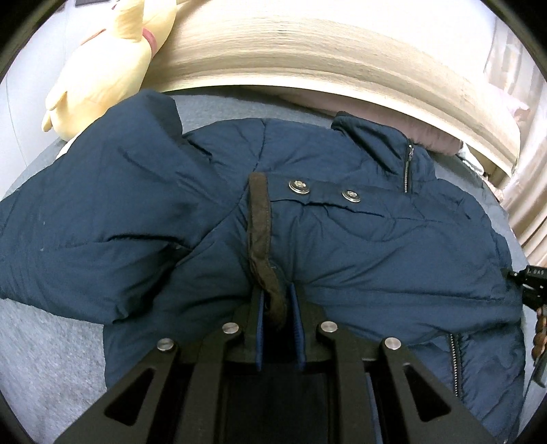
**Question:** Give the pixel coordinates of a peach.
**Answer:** not in the image

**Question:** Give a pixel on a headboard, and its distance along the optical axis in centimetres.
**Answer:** [307, 61], 26.9 cm

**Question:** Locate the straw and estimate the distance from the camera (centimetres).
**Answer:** not in the image

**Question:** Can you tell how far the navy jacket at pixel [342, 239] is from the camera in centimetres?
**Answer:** 13.0 cm

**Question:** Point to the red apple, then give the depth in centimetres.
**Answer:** not in frame

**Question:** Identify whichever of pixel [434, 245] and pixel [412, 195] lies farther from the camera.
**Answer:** pixel [412, 195]

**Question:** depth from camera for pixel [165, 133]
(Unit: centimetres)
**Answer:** 11.2 cm

